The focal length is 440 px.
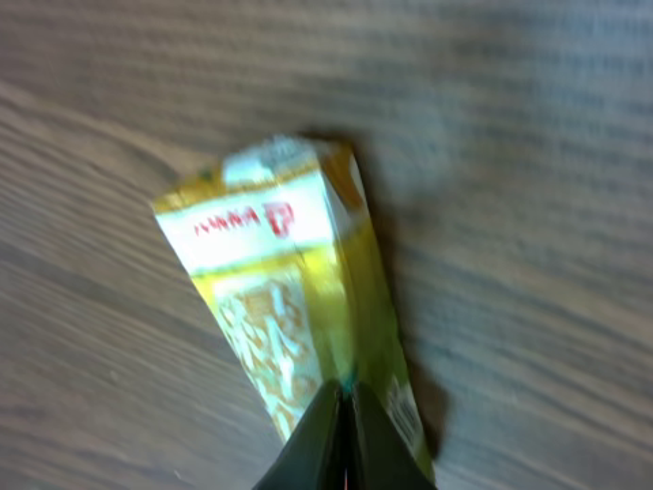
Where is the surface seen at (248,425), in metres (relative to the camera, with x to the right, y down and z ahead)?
(-0.034, 0.080, 0.197)

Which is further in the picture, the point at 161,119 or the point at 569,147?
the point at 161,119

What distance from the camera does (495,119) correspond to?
0.417 ft

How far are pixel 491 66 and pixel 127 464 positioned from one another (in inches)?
9.83

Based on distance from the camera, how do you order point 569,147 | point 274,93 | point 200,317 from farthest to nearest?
1. point 200,317
2. point 274,93
3. point 569,147

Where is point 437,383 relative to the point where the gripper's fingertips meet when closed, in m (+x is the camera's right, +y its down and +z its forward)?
(0.037, 0.016, 0.065)

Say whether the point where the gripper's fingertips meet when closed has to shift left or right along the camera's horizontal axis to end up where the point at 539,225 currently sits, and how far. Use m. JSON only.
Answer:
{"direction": "right", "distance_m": 0.062}

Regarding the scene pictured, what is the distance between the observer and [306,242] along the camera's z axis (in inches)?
4.24

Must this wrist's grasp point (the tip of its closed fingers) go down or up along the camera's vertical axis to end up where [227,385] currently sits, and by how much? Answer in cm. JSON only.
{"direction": "down", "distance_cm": 2.7}

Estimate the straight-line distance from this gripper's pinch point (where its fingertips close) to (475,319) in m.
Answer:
0.072

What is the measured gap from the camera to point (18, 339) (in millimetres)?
230

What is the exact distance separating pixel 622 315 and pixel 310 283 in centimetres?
9.9

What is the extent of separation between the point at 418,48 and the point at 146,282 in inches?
5.56

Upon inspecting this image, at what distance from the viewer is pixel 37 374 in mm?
234

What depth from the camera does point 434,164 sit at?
0.448ft

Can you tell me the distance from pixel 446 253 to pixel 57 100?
160 millimetres

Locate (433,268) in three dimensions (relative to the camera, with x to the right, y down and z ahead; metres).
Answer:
(0.036, 0.008, 0.147)

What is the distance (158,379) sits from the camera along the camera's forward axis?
20.6cm

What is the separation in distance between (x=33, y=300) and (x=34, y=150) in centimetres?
7.5

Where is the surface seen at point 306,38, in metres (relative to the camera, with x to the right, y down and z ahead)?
(-0.006, -0.065, 0.138)

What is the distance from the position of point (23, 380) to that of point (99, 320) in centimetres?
7.5

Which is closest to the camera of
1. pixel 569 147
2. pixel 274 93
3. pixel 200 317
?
pixel 569 147

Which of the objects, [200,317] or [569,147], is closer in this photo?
[569,147]

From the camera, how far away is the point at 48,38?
0.552ft

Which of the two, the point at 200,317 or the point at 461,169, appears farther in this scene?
the point at 200,317

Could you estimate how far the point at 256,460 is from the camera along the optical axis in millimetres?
202

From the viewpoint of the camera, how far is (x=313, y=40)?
137 millimetres
